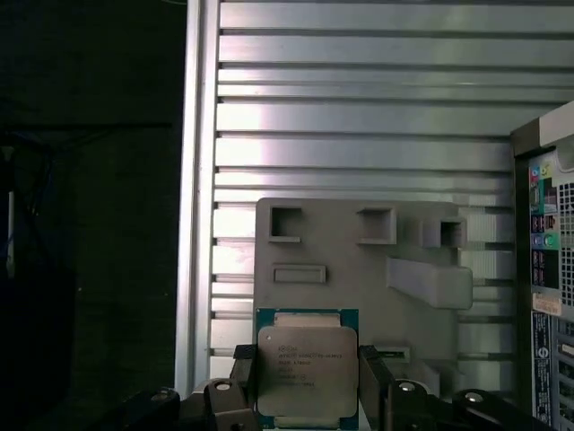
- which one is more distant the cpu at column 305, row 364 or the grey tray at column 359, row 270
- the grey tray
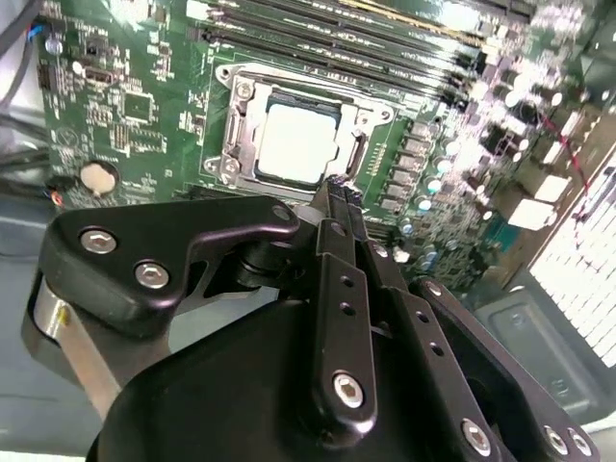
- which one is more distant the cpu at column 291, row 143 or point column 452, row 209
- point column 452, row 209
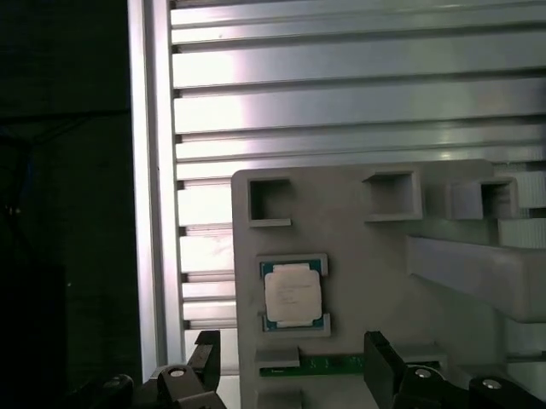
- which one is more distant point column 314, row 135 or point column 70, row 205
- point column 70, row 205
